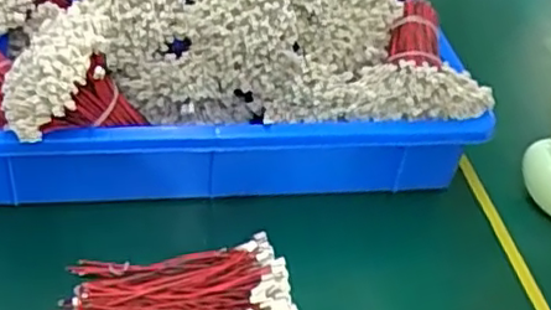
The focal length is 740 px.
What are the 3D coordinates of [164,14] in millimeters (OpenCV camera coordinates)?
(-88, -111, 577)

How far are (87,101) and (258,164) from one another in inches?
5.42

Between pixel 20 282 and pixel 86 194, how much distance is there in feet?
0.287

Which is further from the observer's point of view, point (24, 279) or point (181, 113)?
point (181, 113)

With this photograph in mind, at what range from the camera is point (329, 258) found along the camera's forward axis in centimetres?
58.0

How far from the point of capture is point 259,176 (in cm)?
57.9

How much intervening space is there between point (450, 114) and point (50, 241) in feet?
1.046

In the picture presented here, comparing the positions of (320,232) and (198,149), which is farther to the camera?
(320,232)

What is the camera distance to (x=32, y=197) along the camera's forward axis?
54.8 cm

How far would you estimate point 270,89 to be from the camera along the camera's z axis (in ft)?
1.940

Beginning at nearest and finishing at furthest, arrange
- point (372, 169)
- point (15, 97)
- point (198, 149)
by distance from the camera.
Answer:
point (15, 97), point (198, 149), point (372, 169)

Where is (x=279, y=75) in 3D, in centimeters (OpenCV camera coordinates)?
(0.3, -6.4, 58.8)

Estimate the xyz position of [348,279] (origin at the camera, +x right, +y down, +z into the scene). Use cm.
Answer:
(5.6, 9.5, 57.1)

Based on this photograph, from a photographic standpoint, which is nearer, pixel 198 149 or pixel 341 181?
pixel 198 149

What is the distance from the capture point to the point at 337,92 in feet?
1.957

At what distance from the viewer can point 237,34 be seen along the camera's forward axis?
1.851 ft

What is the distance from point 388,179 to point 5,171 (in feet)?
0.975

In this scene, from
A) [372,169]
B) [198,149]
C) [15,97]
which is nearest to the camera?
[15,97]

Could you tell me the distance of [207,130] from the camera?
1.735ft

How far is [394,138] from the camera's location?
0.562m

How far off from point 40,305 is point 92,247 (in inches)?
2.47

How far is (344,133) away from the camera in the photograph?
556mm

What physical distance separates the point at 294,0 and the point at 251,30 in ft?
0.195
